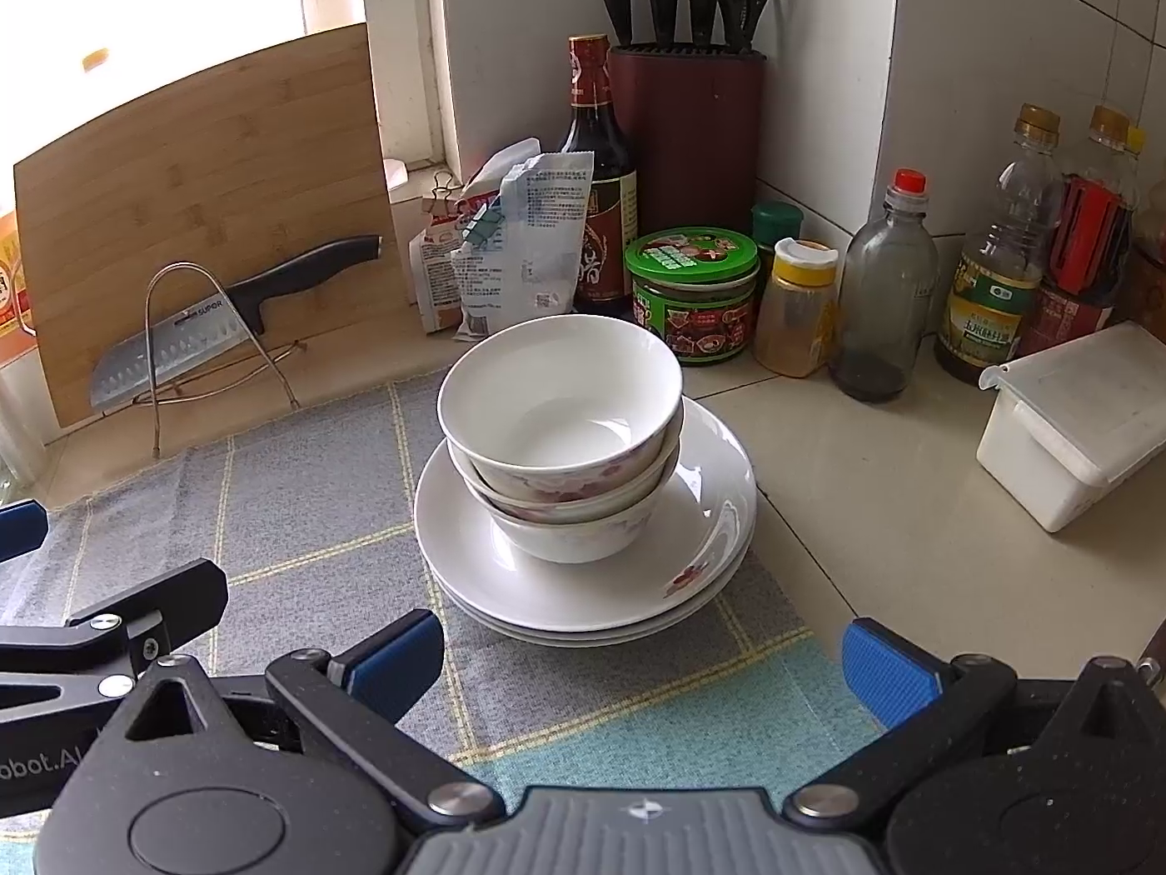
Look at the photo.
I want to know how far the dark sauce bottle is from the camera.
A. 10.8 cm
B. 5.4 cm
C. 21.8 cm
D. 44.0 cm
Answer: D
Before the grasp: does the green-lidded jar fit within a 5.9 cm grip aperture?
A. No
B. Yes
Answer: A
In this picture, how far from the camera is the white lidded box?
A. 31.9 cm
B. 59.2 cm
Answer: A
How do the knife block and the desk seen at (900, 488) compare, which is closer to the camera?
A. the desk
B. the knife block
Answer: A
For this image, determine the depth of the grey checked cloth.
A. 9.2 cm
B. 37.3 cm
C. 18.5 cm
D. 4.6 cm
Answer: B
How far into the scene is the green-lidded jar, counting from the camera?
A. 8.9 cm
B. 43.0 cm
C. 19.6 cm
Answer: B
